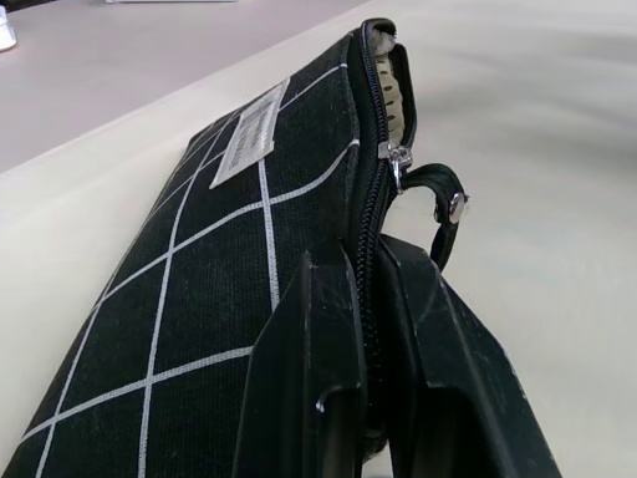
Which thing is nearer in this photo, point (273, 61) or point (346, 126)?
point (346, 126)

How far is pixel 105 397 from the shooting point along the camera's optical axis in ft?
0.42

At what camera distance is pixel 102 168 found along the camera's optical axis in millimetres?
280

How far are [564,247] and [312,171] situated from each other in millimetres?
130

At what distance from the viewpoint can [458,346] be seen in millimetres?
65

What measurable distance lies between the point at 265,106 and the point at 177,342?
9.8 cm

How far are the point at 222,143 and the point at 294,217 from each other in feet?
0.28

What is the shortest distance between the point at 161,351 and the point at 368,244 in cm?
6.8

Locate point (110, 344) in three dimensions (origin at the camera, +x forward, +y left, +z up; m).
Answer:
(0.145, 0.062, -0.031)

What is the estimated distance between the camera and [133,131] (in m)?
0.31

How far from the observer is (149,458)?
109 mm

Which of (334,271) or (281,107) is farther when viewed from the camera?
(281,107)

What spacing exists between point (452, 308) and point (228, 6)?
1.887 ft

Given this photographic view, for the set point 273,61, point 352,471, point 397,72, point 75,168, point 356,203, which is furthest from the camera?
point 273,61

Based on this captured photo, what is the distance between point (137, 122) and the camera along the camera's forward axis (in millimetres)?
323

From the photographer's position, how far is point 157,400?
117 millimetres

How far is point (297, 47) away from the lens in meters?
0.42

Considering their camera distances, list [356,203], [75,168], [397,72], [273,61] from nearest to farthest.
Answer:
1. [356,203]
2. [397,72]
3. [75,168]
4. [273,61]

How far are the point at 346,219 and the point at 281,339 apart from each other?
3.9 cm

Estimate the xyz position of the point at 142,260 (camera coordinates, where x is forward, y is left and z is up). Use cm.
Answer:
(16.7, 6.0, -0.7)

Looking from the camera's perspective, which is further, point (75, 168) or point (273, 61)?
point (273, 61)

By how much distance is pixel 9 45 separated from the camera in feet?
1.57

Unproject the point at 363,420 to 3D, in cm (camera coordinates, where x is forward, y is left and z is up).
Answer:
(6.2, -0.6, -2.3)
